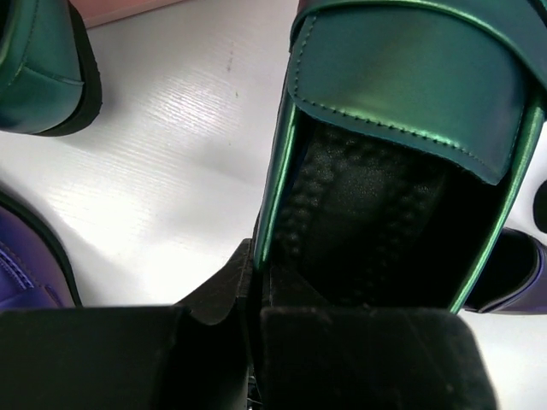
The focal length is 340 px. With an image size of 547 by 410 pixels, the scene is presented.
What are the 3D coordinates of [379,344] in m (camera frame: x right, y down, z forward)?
(0.010, 0.013, 0.031)

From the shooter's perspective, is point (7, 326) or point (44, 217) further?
point (44, 217)

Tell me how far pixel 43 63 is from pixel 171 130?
12.3cm

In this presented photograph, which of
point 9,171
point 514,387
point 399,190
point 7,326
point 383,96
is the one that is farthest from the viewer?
point 514,387

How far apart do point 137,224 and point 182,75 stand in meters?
0.139

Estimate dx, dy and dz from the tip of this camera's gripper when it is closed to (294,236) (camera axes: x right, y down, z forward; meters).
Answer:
(0.015, -0.004, 0.012)

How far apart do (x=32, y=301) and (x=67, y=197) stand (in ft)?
0.301

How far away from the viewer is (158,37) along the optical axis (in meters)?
0.279

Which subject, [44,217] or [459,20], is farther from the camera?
[44,217]

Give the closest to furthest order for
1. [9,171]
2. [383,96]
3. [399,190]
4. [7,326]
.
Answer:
1. [7,326]
2. [383,96]
3. [399,190]
4. [9,171]

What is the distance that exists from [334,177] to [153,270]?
9.08 inches

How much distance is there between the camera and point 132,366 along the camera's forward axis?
0.030m

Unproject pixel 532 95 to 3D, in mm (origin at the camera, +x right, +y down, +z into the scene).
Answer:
(73, -33, 95)

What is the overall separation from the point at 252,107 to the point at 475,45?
9.44 inches

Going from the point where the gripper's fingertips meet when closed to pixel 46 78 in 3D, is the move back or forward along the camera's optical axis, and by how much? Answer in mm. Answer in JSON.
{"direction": "forward", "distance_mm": 32}

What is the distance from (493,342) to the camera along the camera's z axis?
16.19 inches

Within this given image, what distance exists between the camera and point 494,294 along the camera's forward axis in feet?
0.966

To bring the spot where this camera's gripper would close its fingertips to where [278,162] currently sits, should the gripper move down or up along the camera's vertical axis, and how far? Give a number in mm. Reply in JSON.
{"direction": "up", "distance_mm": 30}

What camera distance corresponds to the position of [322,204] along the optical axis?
0.518 feet

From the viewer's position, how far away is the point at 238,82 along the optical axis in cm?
29.8

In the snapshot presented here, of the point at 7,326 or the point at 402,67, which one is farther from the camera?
the point at 402,67

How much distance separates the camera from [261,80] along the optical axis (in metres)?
0.301

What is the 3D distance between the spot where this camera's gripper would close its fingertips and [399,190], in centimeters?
6.7

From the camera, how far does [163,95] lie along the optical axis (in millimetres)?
289

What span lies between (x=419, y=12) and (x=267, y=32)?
0.242m

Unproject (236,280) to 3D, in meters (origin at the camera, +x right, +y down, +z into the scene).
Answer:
(-0.011, 0.020, 0.094)

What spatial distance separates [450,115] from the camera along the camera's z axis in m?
0.081
